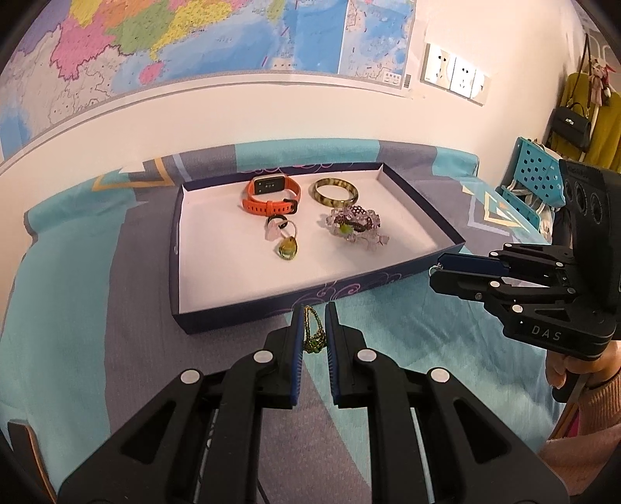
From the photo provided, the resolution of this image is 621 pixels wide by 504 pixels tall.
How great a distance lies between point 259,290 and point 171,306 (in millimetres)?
77

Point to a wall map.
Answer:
[194,39]

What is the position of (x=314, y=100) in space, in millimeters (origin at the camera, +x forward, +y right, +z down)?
(320, 3, -233)

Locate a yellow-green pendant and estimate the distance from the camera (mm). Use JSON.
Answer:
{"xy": [286, 237], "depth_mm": 248}

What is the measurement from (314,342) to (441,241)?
226 millimetres

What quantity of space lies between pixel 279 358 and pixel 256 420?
29mm

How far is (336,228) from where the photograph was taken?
258 millimetres

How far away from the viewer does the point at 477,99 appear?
1.296 feet

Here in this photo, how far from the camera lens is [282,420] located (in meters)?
0.128

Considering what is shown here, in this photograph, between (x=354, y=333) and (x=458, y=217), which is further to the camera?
(x=458, y=217)

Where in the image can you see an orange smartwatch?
(271,195)

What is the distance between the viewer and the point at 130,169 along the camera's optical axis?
0.259 metres

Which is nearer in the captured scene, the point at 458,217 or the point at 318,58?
the point at 318,58

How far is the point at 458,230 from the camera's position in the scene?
0.300 m

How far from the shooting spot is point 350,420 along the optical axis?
0.432 feet

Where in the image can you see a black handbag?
(571, 123)

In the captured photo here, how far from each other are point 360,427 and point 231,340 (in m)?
0.114

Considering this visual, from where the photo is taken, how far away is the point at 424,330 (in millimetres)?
187

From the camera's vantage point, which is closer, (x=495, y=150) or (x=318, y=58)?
(x=318, y=58)

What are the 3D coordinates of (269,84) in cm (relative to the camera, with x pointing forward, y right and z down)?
(28.0, -6.1, -23.8)

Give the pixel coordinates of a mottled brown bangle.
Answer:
[335,191]

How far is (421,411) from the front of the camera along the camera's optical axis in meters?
0.062
